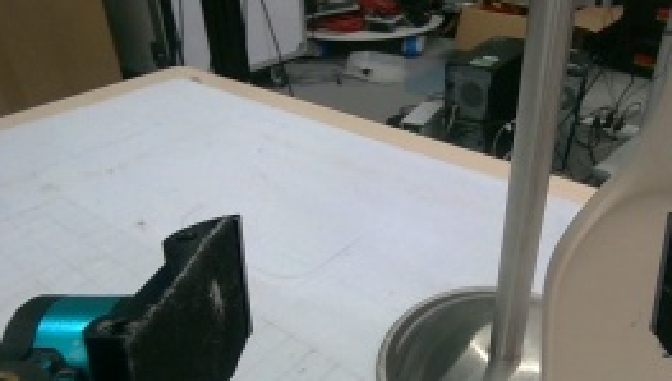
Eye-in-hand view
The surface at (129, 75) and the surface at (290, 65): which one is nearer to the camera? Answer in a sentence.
The surface at (129, 75) is nearer.
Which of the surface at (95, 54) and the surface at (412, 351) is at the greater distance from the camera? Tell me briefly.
Farther: the surface at (95, 54)
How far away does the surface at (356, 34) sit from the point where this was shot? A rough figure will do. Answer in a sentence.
It's roughly 3.0 m from the lens.
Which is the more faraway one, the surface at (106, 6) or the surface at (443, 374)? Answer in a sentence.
The surface at (106, 6) is the more distant one.
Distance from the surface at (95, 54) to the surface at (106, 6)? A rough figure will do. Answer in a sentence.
My estimate is 0.4 m.
